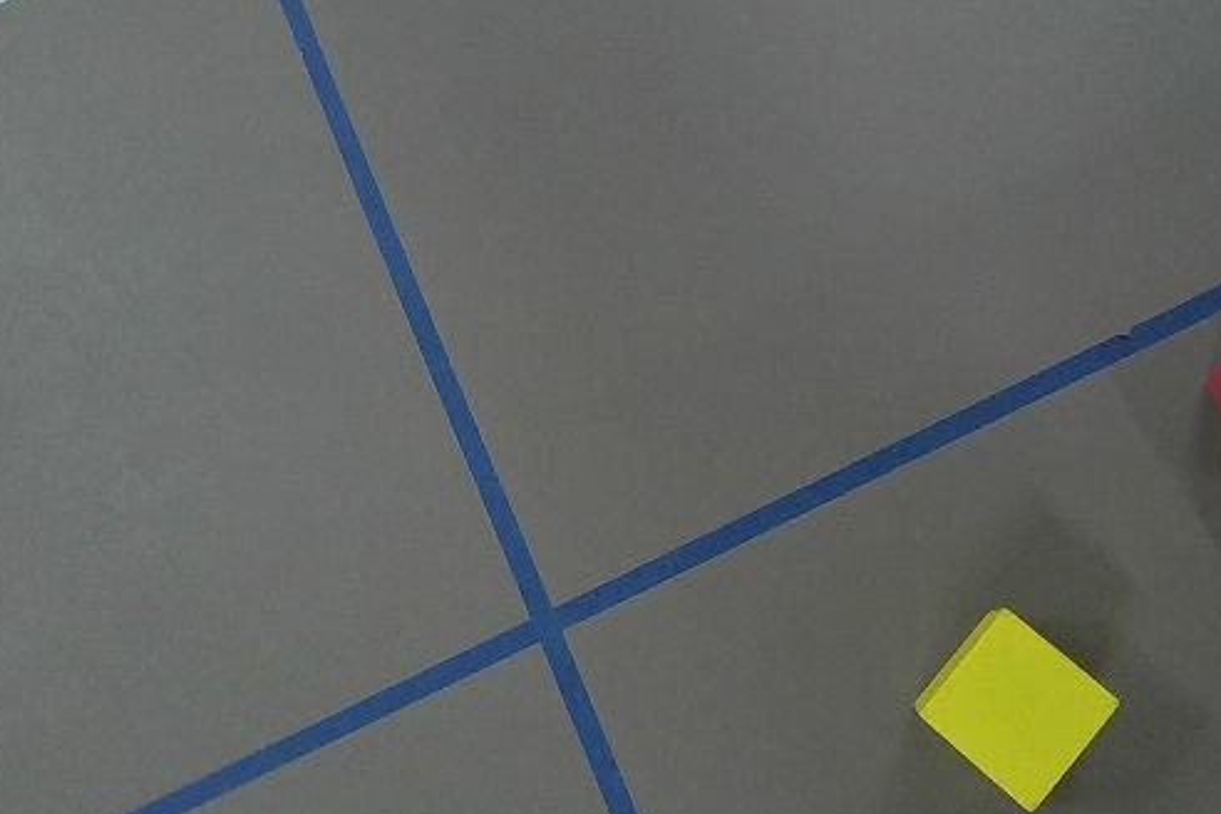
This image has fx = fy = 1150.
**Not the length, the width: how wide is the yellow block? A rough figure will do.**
roughly 0.05 m

